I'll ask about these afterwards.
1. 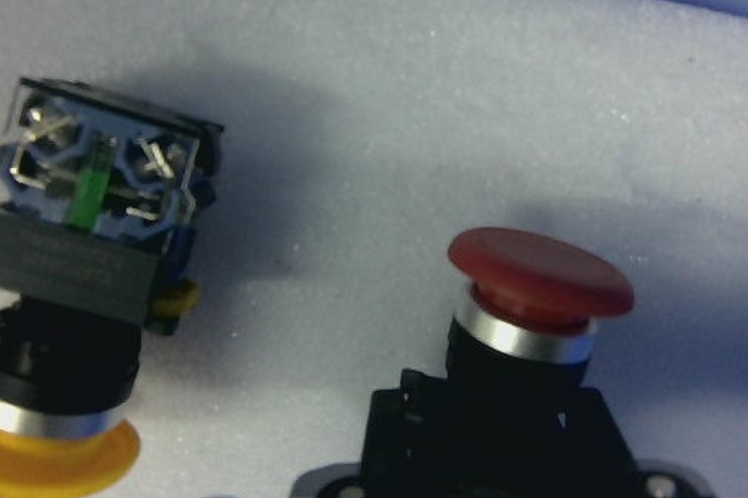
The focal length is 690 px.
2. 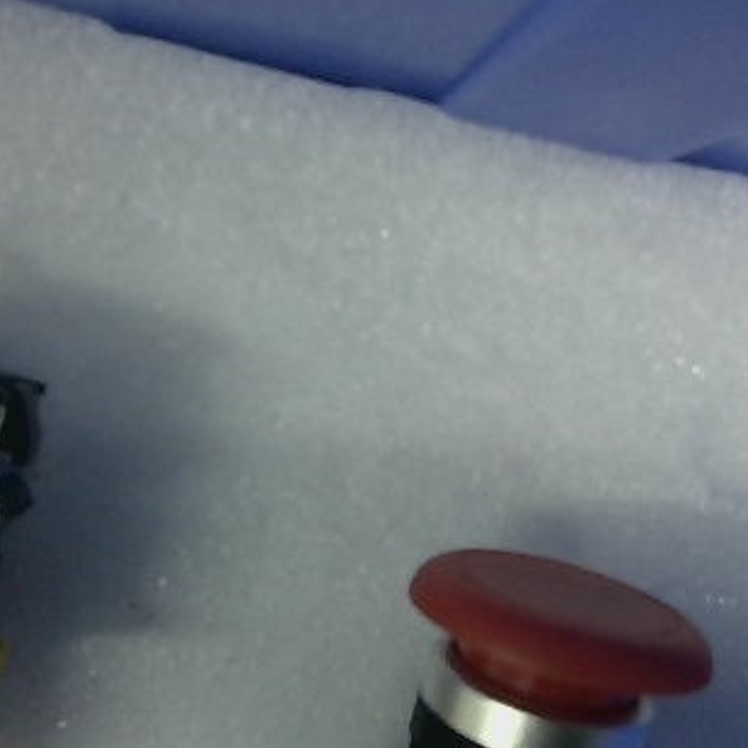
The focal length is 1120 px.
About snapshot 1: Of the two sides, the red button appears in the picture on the right.
